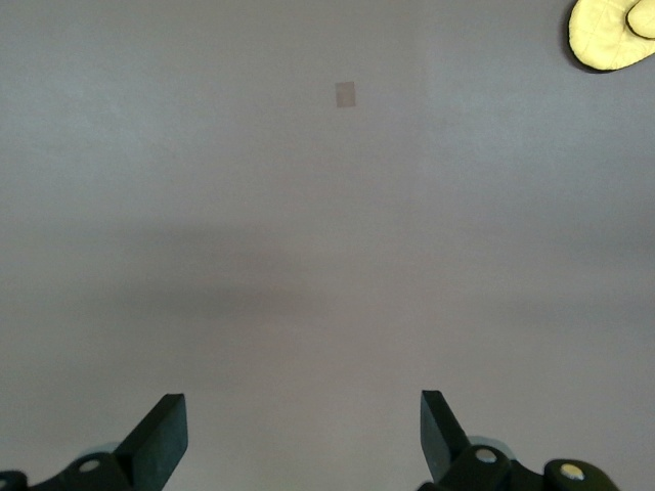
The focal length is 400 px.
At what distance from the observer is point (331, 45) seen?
48.3 centimetres

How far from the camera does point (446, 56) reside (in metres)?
0.479

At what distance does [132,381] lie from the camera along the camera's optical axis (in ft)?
1.928

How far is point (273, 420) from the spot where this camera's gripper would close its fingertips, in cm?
47.4

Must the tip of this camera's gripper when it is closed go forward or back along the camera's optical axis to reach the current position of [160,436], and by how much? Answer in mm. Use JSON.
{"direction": "back", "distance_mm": 37}

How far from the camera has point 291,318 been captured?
0.556 m

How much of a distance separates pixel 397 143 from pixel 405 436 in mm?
420

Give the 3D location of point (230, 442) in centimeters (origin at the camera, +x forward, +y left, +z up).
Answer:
(60.1, 15.2, -29.4)

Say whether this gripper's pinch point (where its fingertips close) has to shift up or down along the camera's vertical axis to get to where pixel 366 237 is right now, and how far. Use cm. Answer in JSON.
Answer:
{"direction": "up", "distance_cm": 7.8}

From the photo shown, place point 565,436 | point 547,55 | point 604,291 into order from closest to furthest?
point 547,55
point 604,291
point 565,436

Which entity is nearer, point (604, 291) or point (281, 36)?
point (281, 36)

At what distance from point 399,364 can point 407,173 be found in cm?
26.7

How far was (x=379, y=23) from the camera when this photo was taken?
475 mm

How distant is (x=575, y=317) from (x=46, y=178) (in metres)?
0.743

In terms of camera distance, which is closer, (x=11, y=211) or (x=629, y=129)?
(x=629, y=129)

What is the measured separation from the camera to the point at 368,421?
58.3cm

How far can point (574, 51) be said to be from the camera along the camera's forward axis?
0.460 metres

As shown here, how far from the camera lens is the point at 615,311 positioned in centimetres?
53.2

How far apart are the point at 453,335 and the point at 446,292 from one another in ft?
0.209

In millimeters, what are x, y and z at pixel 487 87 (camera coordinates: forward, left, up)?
(484, -193, 200)

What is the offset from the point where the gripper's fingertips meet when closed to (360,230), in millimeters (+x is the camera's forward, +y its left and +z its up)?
(362, -50, 88)

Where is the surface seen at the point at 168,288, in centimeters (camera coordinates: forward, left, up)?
(55.5, 22.8, -5.5)

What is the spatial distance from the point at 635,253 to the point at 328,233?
0.404m

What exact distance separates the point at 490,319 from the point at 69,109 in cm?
62.6

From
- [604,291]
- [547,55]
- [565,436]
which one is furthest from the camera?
[565,436]

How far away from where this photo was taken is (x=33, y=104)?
512 millimetres

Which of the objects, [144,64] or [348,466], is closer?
[144,64]
